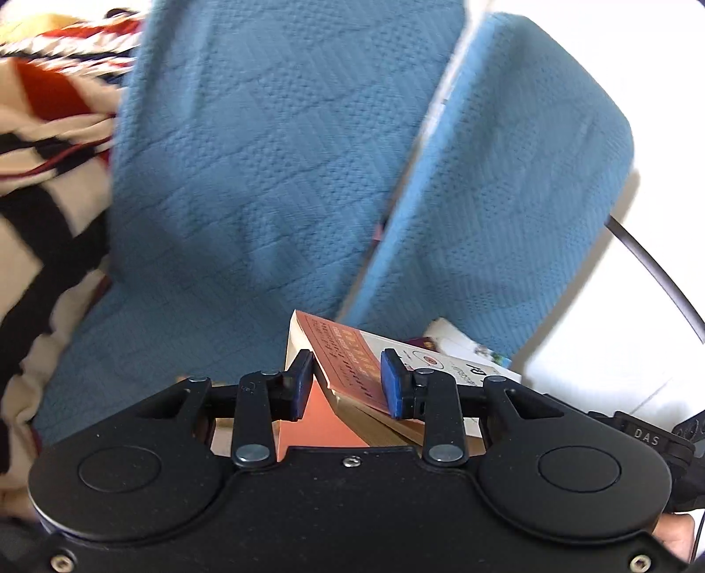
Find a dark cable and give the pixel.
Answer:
(652, 265)

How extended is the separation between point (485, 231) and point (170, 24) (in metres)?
0.46

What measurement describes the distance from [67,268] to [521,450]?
43.6 centimetres

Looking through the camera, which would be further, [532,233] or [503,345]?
[503,345]

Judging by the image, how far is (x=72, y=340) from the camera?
11.71 inches

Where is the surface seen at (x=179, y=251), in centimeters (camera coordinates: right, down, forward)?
(-22.2, -3.8, 39.1)

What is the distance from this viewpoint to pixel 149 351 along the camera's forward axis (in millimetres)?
346

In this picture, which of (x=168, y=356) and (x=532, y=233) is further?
(x=532, y=233)

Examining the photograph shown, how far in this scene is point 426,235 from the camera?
39.0 cm

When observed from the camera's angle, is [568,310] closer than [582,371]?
No

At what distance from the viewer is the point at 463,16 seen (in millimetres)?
269

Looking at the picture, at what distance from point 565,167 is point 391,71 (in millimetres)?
268

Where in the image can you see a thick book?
[344,348]

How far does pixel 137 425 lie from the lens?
0.06 metres

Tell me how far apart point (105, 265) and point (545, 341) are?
805 millimetres

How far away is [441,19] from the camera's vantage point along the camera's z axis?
0.27 m

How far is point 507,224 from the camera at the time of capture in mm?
408

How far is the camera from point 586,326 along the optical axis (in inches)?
20.70

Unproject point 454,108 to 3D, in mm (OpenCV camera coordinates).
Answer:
(111, -185, 313)
